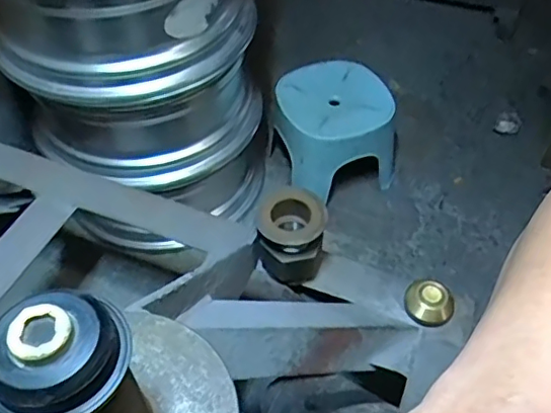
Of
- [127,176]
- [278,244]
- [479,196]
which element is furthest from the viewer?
[479,196]

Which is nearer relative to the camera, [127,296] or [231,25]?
[231,25]

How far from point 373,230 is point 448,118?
37.5cm

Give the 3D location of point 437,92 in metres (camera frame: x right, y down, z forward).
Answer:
(0.379, -0.267, 1.331)

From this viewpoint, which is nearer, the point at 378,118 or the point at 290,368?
the point at 290,368

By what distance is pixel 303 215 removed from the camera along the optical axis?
74.1cm

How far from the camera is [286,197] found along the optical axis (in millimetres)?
729

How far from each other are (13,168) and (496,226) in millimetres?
850

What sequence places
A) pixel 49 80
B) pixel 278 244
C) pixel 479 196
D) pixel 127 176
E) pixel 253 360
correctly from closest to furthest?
pixel 253 360
pixel 278 244
pixel 49 80
pixel 127 176
pixel 479 196

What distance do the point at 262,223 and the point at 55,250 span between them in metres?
0.557

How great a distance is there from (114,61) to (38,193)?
0.223 metres

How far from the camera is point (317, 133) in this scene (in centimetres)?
106.0

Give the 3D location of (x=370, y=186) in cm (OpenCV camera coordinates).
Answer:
(19.5, -4.1, 117.5)

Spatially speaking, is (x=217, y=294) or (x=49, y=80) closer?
(x=217, y=294)

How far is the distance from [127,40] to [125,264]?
437mm

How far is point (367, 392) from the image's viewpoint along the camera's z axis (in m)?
0.668

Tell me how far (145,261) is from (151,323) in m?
0.744

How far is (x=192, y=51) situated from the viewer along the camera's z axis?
86.3 centimetres

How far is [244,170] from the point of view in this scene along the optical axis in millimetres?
1223

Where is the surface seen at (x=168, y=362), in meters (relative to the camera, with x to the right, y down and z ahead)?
(-0.066, 0.097, 0.363)

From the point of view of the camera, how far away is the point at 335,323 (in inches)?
25.99

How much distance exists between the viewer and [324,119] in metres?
1.067

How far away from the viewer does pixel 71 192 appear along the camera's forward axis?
860mm
